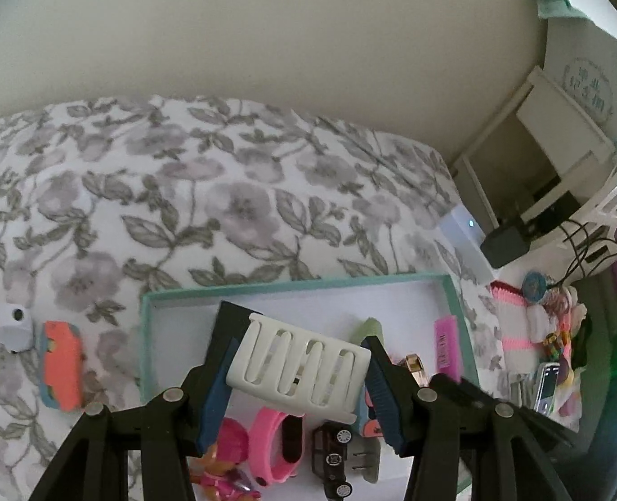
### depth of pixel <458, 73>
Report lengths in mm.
Approx. 344 millimeters.

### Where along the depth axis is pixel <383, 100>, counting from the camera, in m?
Approx. 0.397 meters.

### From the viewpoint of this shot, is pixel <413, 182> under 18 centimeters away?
No.

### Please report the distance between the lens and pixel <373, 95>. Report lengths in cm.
Approx. 38.9 centimeters.

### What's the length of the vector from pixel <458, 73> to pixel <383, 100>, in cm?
Approx. 14.9 centimeters.

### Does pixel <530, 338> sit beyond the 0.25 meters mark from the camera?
Yes.

